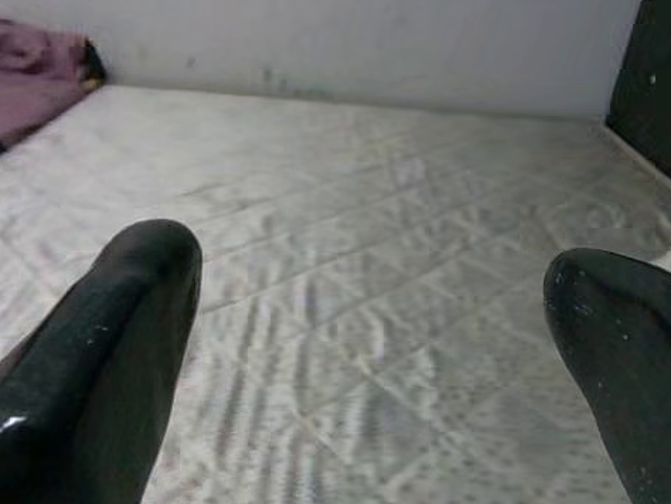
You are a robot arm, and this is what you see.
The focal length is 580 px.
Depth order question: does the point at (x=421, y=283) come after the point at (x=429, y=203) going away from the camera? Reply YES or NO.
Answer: NO
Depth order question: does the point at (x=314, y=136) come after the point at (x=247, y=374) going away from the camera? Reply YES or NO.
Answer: YES
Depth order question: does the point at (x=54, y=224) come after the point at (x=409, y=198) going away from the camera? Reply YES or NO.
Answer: NO
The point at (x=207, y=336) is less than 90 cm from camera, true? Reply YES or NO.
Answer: YES
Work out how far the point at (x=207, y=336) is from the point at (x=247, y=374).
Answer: 7.7 cm
